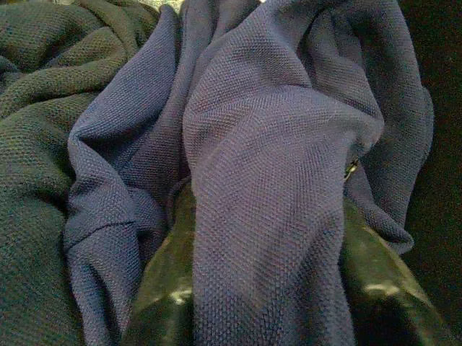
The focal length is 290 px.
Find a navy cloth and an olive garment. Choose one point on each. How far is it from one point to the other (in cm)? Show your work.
Navy cloth: pixel (289, 90), depth ≈ 7.9 cm
Olive garment: pixel (61, 52), depth ≈ 9.8 cm
Offset in the image plane ≈ 7.5 cm
Depth offset = 9.8 − 7.9 = 1.9 cm
Total distance = √(offset in the image plane² + depth offset²) = √(7.5² + 1.9²) = 7.7 cm
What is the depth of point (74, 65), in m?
0.096
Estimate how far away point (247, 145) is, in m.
0.063
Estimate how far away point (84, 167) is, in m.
0.076
